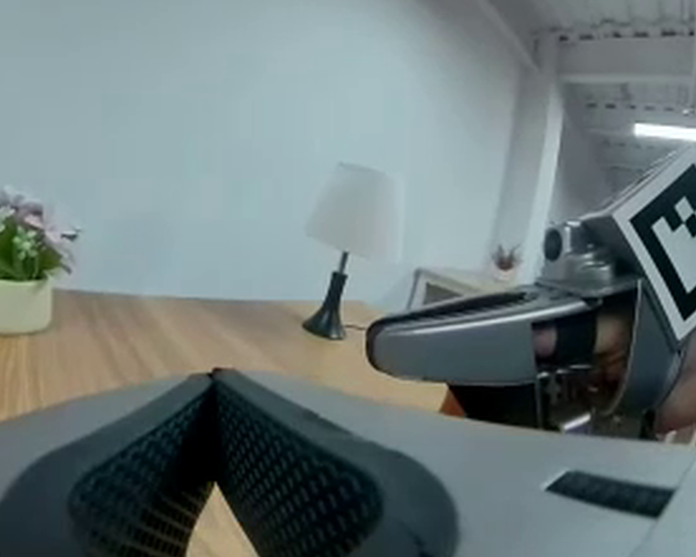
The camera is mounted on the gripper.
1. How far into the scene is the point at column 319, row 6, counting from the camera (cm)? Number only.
133.3
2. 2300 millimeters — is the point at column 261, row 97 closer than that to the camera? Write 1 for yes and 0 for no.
1
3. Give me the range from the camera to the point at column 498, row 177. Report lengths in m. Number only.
3.023
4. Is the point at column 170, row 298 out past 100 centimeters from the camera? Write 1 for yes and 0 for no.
0
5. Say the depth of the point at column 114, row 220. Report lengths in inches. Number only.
42.5
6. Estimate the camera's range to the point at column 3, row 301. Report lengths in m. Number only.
0.361
